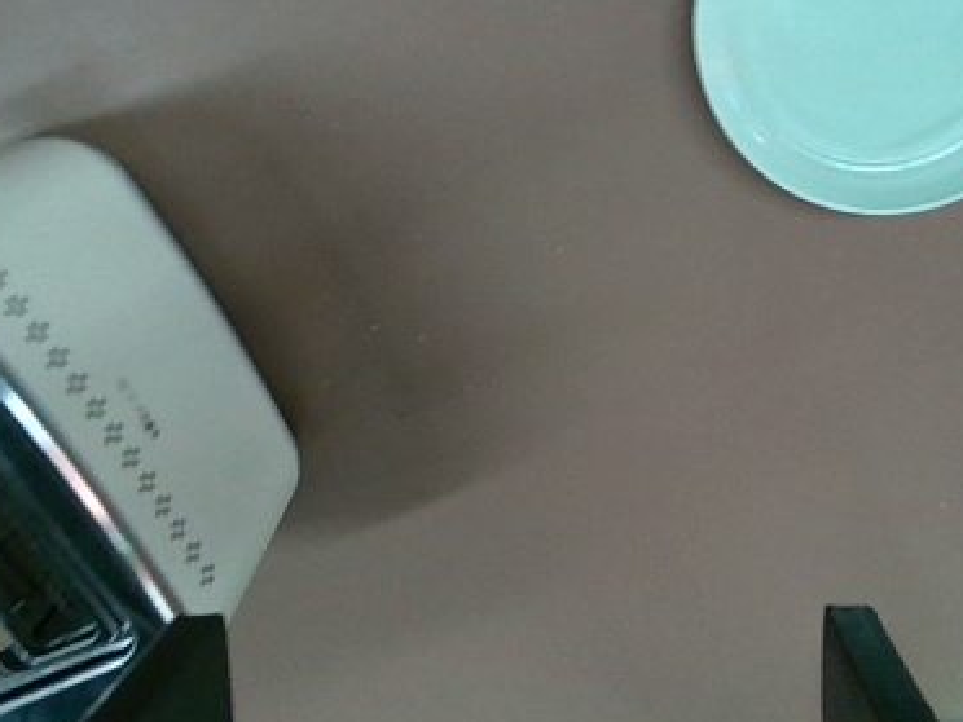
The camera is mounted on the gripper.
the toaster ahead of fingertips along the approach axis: 23.8 centimetres.
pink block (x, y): Pink block not found.
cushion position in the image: Not visible.
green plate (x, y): [896, 3]
